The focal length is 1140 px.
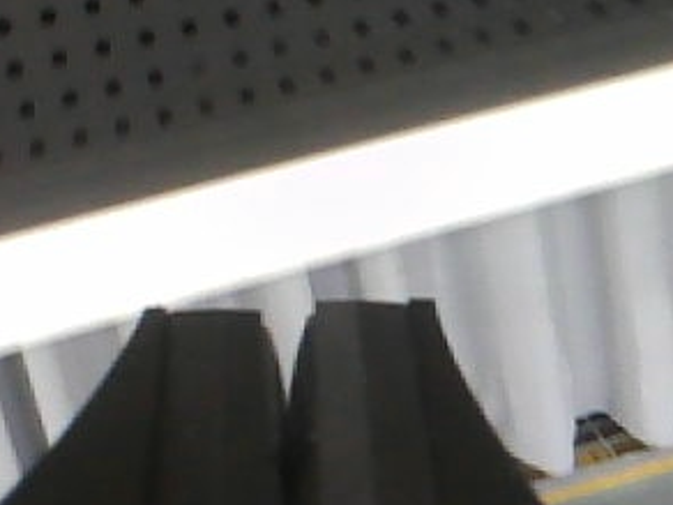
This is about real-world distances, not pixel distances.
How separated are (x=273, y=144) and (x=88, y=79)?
0.075m

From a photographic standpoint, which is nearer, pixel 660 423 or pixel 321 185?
pixel 321 185

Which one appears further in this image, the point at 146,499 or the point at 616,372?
the point at 616,372

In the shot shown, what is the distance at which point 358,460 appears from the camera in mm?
93

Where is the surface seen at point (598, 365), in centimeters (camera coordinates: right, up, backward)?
(32.1, -13.6, -145.5)

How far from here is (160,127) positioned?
1.382 feet

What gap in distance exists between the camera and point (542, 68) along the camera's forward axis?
0.452 meters

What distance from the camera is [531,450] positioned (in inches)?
56.72

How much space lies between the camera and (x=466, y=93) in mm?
449

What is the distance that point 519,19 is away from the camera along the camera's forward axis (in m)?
0.439

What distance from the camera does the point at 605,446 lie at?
1.486m

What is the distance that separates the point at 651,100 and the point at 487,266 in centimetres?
87.0

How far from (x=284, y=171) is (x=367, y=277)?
2.724 ft

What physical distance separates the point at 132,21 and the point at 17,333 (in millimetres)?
118

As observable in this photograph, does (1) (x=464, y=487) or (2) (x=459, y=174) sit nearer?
(1) (x=464, y=487)

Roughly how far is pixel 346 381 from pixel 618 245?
128.4 centimetres

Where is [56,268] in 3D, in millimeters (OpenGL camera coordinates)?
(-103, -6, -421)

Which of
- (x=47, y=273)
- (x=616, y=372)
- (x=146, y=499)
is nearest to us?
(x=146, y=499)

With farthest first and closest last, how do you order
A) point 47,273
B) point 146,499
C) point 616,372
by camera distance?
point 616,372 > point 47,273 > point 146,499

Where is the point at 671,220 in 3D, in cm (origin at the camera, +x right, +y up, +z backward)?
(39.1, 4.0, -136.2)

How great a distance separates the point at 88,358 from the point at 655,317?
2.177 ft

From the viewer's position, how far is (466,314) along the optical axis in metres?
1.377

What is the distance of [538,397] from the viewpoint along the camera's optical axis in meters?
1.403
